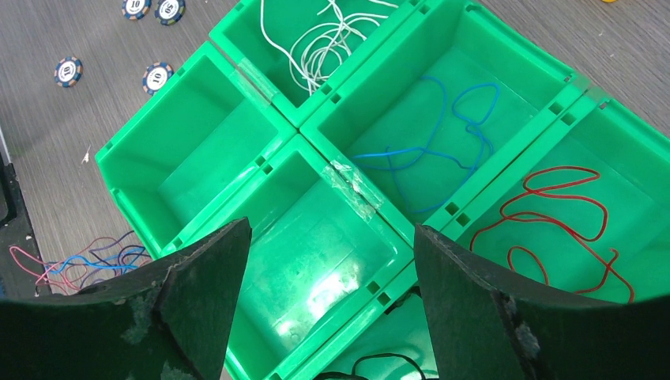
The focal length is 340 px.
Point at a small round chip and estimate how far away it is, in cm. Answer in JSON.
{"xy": [68, 70], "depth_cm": 42.2}
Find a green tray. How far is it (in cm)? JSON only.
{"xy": [198, 138], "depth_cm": 35.1}
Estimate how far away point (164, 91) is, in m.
0.285
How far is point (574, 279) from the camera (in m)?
0.260
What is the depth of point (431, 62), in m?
0.307
